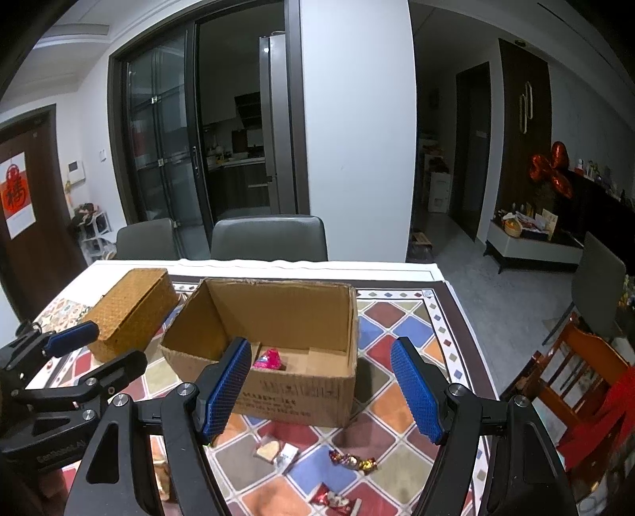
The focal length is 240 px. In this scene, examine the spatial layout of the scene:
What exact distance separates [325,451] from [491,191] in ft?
8.544

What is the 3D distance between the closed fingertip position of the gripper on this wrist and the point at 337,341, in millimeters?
269

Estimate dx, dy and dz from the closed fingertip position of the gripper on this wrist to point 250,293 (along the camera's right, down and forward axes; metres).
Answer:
(-0.106, -0.007, 0.222)

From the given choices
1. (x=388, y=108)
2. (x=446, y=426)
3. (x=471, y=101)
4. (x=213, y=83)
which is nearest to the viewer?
(x=446, y=426)

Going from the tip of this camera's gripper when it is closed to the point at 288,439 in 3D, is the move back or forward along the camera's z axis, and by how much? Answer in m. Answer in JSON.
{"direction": "forward", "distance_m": 0.149}

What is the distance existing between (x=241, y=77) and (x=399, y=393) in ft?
12.535

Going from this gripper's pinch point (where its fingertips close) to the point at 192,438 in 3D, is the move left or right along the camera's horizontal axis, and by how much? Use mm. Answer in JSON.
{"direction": "left", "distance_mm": 40}

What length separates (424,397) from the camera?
78 millimetres

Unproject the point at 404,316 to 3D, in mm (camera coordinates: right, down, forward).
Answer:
(171, 90, 481)

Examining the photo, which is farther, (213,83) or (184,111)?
(213,83)

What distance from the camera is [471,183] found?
7.841ft

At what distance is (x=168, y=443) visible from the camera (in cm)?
4.9

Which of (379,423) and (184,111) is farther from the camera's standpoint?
(184,111)

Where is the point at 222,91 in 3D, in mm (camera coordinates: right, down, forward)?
(-1413, -2609, 2582)

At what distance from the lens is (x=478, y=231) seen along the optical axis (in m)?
2.284

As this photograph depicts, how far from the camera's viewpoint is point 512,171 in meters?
1.622

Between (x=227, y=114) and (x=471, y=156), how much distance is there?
332.3 cm

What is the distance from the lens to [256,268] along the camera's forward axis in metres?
0.667

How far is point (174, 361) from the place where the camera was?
23.9 cm

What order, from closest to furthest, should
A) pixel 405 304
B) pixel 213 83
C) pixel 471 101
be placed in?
1. pixel 405 304
2. pixel 471 101
3. pixel 213 83

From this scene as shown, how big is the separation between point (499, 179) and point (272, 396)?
8.237ft

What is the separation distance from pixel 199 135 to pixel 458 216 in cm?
304.7

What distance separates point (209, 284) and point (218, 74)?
149.45 inches

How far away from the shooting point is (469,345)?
1.282ft

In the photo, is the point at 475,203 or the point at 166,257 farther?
the point at 475,203

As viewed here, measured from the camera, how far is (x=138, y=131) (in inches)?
48.10

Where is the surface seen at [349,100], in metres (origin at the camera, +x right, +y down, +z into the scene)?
(0.143, -0.881, 1.018)
